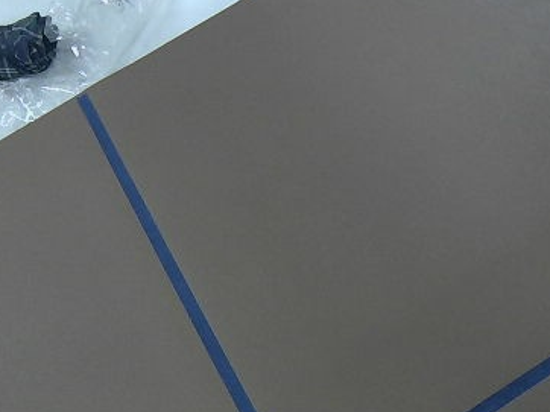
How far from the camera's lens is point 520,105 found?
52.4cm

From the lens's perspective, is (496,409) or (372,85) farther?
(372,85)

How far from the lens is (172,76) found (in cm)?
61.8

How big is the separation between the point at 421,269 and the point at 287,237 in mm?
102

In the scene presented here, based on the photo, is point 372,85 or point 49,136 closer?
point 372,85

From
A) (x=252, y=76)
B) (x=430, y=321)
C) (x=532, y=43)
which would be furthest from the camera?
(x=252, y=76)

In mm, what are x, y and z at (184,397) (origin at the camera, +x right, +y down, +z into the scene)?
(-62, 133, 493)

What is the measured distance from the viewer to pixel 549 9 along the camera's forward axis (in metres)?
0.554

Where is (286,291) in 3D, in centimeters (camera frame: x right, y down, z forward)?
(0.8, 6.1, 50.8)

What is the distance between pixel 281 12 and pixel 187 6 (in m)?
0.204

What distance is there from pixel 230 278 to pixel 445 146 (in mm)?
189

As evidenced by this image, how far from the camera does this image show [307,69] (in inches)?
23.12

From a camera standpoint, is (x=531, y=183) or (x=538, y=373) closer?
(x=538, y=373)

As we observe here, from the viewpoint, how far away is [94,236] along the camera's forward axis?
1.866 ft

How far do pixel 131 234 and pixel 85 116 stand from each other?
12.5 cm

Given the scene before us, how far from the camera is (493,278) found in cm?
47.3

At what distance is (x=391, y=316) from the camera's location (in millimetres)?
480

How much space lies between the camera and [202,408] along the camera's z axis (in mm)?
487

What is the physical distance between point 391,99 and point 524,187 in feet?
0.419

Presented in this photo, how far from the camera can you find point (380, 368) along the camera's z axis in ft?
1.529

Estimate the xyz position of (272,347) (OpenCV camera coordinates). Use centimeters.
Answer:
(-0.2, 9.9, 49.3)

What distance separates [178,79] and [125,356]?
0.776 ft

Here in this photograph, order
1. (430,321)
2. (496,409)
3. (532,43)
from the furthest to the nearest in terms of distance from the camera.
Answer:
(532,43)
(430,321)
(496,409)
